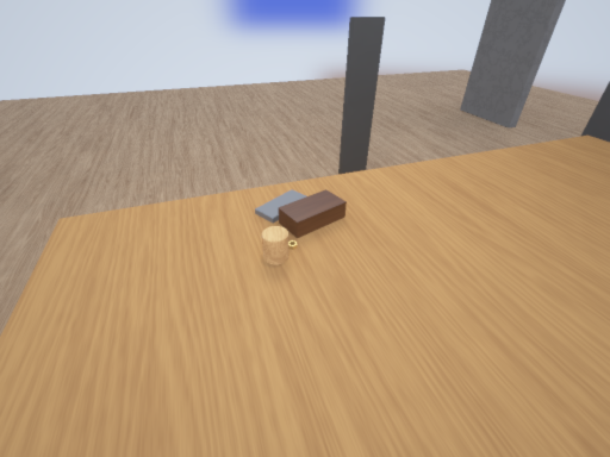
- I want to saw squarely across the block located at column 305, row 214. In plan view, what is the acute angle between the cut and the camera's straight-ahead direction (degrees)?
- 37°
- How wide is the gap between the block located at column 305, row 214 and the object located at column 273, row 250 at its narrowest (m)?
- 0.025 m
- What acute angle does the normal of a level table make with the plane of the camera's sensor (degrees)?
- 36°
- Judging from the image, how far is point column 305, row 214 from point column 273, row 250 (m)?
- 0.070 m
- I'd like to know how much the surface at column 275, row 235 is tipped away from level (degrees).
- 1°
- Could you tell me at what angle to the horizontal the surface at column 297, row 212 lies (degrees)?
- 1°
